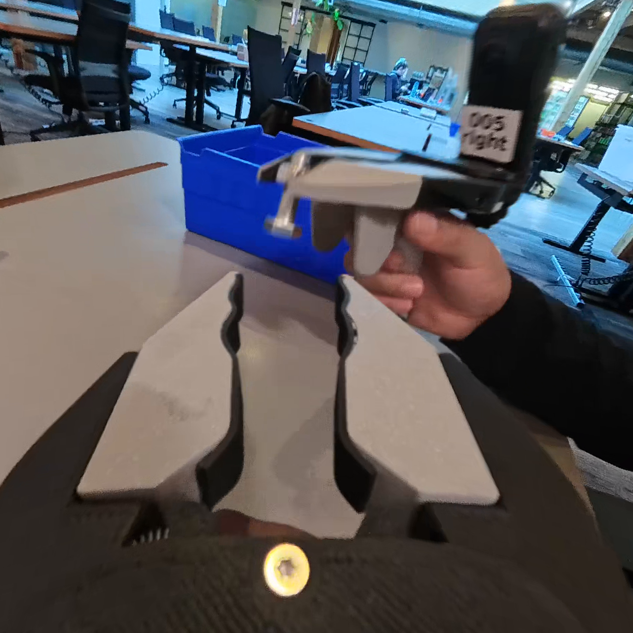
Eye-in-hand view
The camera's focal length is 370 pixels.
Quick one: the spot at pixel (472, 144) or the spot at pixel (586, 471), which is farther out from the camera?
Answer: spot at pixel (586, 471)
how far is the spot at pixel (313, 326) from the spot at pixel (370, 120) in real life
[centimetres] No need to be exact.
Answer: 226
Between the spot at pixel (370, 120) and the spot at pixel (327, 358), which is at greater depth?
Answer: spot at pixel (370, 120)
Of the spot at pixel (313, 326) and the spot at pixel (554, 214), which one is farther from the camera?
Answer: spot at pixel (554, 214)
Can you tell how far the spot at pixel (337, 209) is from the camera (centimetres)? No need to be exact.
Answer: 22
